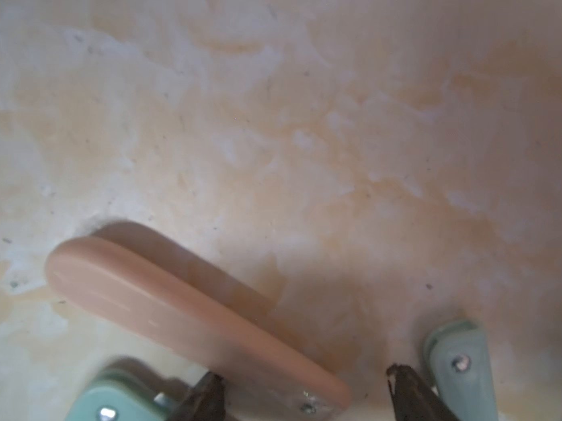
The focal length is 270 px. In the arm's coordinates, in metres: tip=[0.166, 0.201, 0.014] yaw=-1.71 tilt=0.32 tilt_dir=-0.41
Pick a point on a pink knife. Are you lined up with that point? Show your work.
Pink knife: pixel (185, 308)
Going straight down, the gripper lands at: (306, 391)
Error right in the picture ~ -0.037 m
Error up in the picture ~ 0.032 m
Picture right, in the arm's axes = (cos(yaw), sin(yaw)) = (cos(-1.71), sin(-1.71)) = (-0.139, -0.990)
Picture up, in the arm's axes = (-sin(yaw), cos(yaw)) = (0.990, -0.139)
Move = error right * picture right + error up * picture up = -0.037 * (-0.139, -0.990) + 0.032 * (0.990, -0.139) = (0.037, 0.032) m
New position = tip + move = (0.166, 0.201) + (0.037, 0.032) = (0.203, 0.233) m
Length of the move = sqrt(0.037**2 + 0.032**2) = 0.049 m
Lined up (within 0.02 m)? 0.049 >= 0.02, so no
